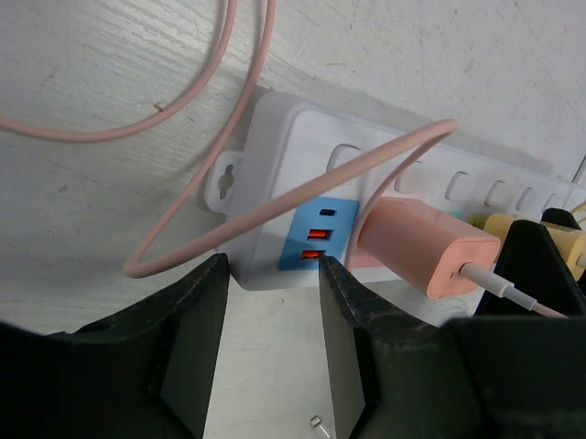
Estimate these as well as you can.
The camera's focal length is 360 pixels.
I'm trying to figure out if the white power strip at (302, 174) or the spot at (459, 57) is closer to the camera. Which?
Pretty sure it's the white power strip at (302, 174).

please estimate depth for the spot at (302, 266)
The spot at (302, 266) sits about 15cm away.

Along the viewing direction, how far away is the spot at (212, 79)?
Around 13cm.

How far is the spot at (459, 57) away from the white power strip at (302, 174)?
Roughly 13cm in a straight line.

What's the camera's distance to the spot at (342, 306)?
It's roughly 9cm from the lens.

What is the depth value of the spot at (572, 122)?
Around 29cm.

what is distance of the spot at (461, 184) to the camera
It's about 20cm away.

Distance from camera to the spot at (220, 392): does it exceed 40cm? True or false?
false

